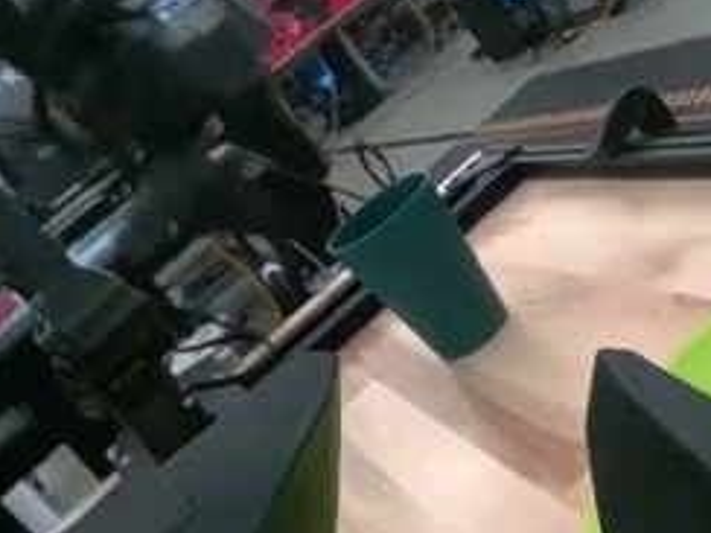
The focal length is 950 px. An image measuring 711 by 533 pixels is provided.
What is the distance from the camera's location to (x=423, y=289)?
0.603 m

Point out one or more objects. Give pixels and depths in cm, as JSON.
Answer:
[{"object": "cup", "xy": [423, 266], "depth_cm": 59.7}]

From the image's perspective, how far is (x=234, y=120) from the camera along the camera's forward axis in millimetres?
558

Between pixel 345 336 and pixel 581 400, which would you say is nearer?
pixel 581 400

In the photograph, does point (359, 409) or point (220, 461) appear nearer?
point (220, 461)

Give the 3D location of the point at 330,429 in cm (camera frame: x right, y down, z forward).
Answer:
(-0.2, 1.6, 9.5)

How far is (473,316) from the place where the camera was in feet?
2.015

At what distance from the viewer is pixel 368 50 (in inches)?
188.36

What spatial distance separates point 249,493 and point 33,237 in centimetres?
69.7

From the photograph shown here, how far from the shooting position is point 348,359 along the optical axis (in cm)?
76.7

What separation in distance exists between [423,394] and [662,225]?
0.187 meters

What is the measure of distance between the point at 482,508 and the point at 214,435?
1.355ft

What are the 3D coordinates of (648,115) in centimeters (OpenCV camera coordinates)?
(22.3, -11.5, 70.6)

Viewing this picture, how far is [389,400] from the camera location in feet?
2.129

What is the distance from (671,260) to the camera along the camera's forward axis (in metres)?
0.544

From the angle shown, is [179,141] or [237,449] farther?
[179,141]

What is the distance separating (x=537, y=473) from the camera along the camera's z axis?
0.467 metres

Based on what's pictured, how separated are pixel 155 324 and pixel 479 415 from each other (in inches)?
12.28
